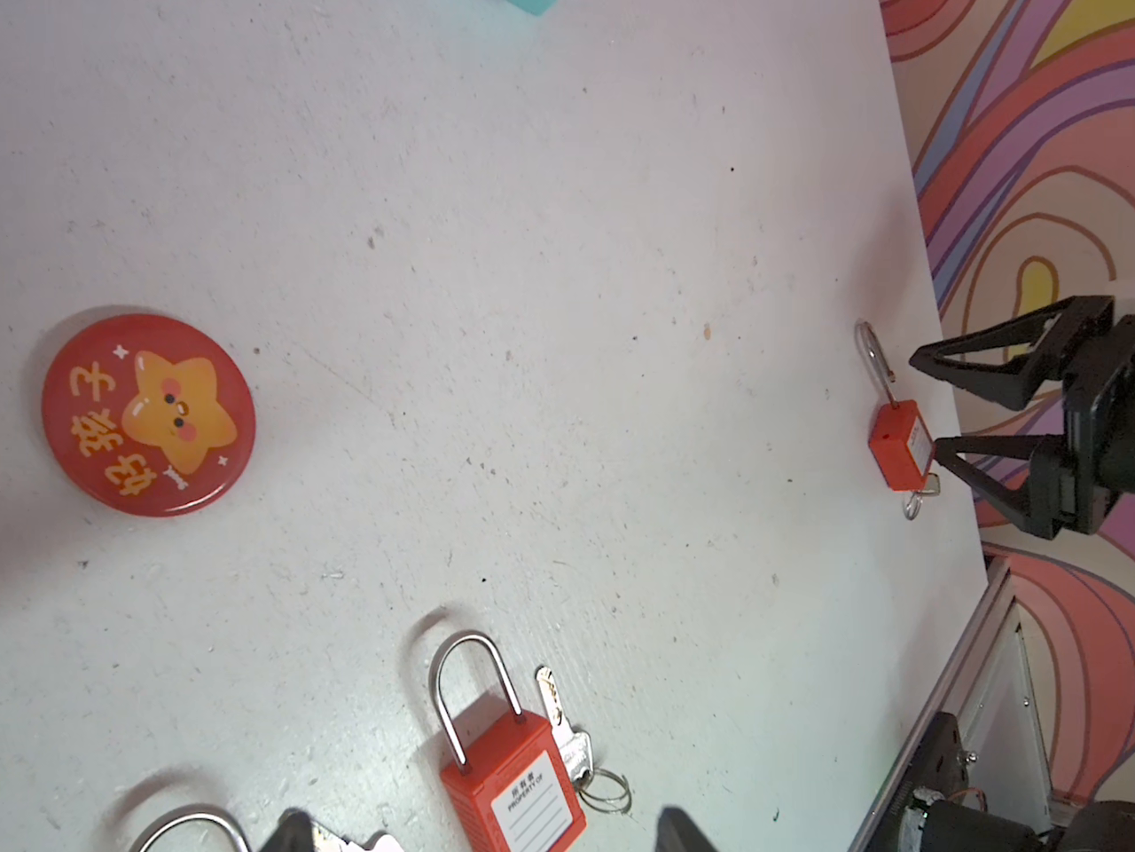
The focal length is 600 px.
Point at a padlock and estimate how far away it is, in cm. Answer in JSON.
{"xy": [506, 782], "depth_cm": 20.1}
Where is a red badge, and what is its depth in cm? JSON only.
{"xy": [145, 390], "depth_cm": 15.3}
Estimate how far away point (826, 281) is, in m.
0.38
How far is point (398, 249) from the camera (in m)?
0.20
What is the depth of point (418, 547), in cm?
20.6
